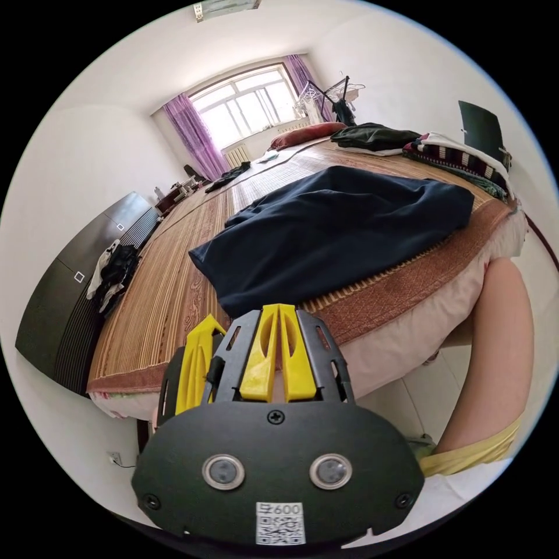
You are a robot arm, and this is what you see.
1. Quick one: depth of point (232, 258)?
about 43.1 centimetres
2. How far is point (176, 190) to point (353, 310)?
about 318.9 centimetres
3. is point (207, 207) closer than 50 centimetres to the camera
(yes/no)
no
